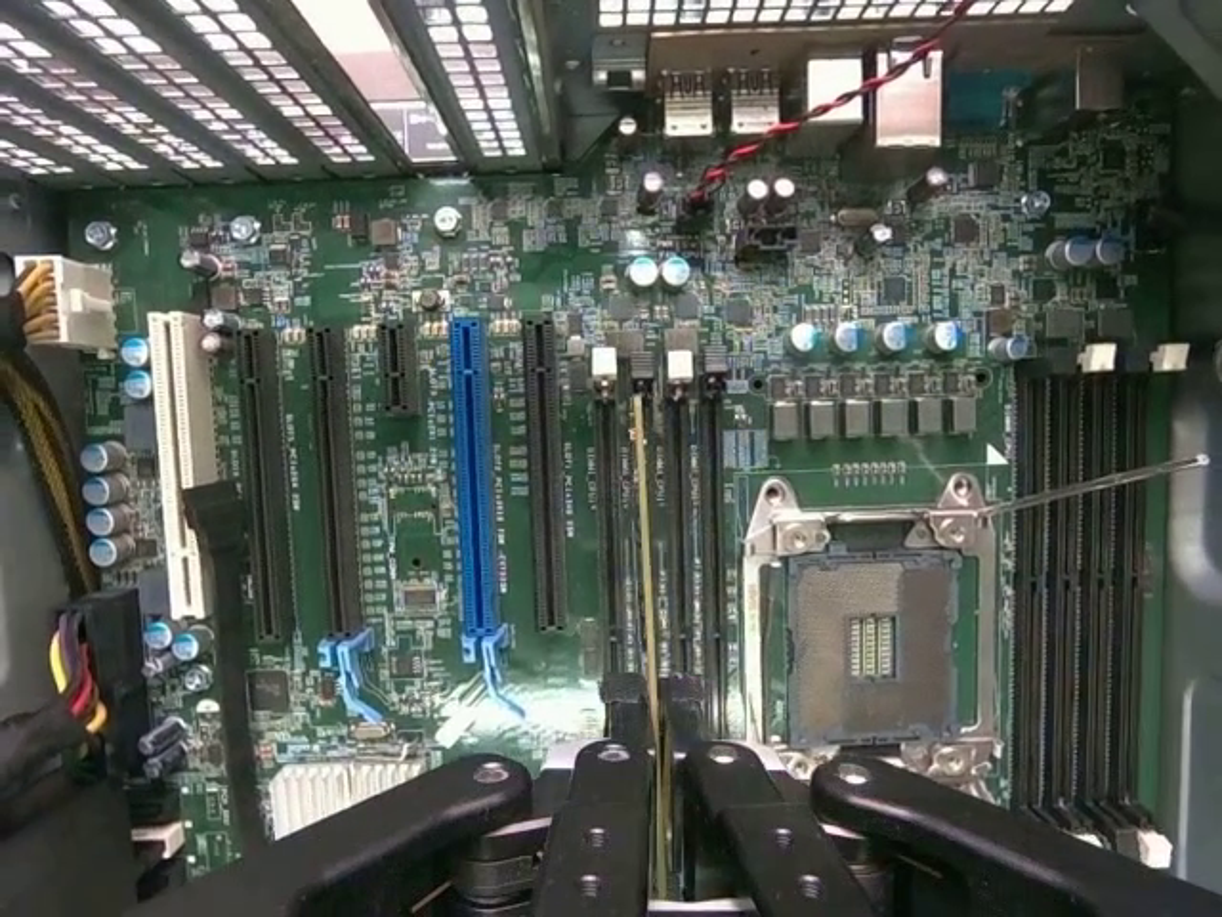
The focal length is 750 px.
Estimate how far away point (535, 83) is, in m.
0.161
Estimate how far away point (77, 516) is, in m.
0.215
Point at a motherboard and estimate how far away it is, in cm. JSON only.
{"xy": [554, 434], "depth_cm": 21.9}
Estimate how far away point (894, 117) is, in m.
0.188
